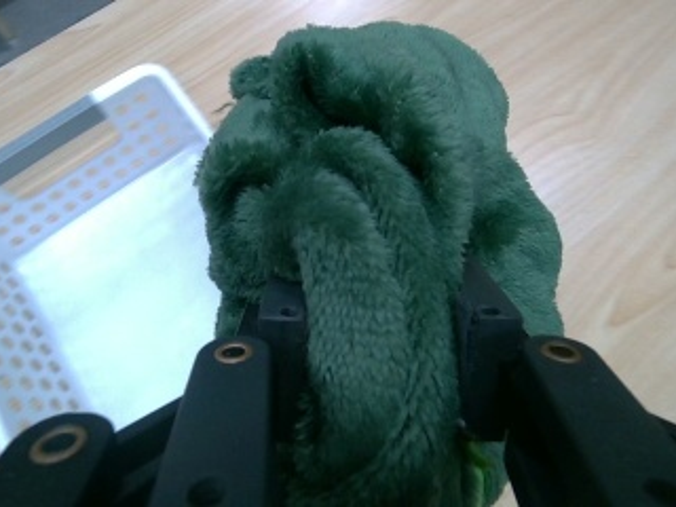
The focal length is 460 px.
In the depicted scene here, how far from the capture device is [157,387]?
286mm

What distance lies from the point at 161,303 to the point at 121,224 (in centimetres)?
7.0

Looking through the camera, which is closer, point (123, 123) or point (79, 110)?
point (79, 110)

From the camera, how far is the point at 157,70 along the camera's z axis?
0.282 metres

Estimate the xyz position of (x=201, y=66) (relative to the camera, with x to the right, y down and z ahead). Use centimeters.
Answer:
(-11.5, -15.7, 38.0)

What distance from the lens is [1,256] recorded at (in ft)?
1.002

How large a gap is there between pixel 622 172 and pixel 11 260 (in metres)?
0.433

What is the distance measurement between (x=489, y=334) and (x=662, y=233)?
0.986 feet

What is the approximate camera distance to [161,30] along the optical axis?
0.398m

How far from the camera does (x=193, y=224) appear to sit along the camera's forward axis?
0.325 metres

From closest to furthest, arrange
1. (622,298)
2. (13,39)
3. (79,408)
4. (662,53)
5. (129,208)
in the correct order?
(79,408) → (622,298) → (129,208) → (662,53) → (13,39)

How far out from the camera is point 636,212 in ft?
1.027

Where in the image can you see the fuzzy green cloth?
[381, 212]

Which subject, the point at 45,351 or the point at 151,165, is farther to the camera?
the point at 151,165

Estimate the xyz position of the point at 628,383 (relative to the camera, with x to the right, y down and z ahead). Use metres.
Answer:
(0.171, 0.077, 0.275)

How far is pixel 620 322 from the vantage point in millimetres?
288

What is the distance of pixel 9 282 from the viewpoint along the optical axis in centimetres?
29.8

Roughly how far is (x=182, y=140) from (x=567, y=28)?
0.316m
